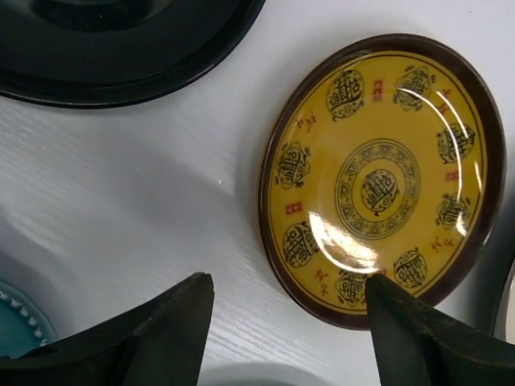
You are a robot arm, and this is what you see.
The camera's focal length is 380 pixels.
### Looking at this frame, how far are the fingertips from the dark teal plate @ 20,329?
Roughly 99 mm

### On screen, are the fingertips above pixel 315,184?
No

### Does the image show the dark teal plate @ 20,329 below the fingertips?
Yes

